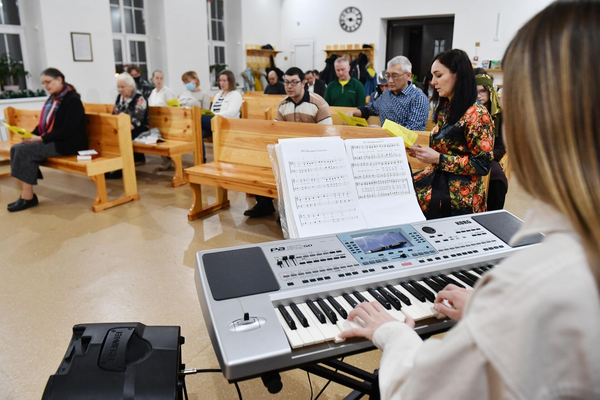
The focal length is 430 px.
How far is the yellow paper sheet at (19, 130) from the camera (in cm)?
400.0
